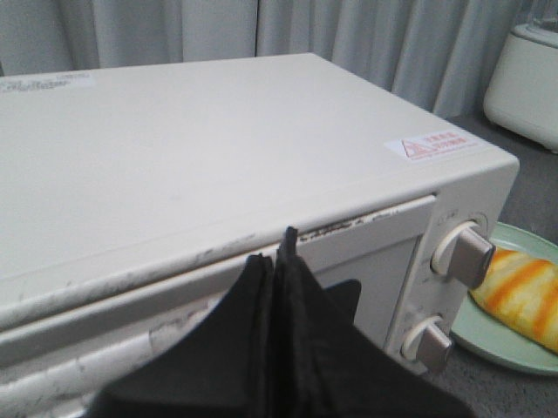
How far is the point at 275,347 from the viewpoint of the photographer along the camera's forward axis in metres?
0.102

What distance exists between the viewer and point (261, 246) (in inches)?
6.29

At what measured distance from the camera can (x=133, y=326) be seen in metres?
0.141

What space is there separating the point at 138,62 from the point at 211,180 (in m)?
0.371

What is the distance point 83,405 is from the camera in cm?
14.2

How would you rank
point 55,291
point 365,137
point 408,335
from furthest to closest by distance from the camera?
point 408,335 → point 365,137 → point 55,291

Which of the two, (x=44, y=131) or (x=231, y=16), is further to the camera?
(x=231, y=16)

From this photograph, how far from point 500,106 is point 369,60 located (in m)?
0.264

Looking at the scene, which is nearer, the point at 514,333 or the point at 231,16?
the point at 514,333

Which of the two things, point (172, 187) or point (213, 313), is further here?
point (172, 187)

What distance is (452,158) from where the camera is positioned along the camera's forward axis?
225 mm

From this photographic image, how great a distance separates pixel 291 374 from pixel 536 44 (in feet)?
2.497

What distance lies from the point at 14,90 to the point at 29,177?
11.3 centimetres

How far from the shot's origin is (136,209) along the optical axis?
0.163 meters

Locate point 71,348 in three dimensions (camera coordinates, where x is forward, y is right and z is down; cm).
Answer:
(13.2, -6.4, 4.9)

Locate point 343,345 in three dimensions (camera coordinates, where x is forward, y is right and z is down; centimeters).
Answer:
(7.5, 1.1, 2.7)

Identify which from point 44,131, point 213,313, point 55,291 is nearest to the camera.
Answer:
point 213,313

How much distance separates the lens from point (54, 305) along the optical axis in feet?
0.407

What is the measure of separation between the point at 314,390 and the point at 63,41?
499 millimetres

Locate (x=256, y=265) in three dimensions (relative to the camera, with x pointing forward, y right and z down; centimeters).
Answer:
(11.6, -0.6, 2.1)

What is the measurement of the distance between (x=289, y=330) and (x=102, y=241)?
0.084 m

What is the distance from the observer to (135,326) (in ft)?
0.465

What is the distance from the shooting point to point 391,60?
2.238 feet
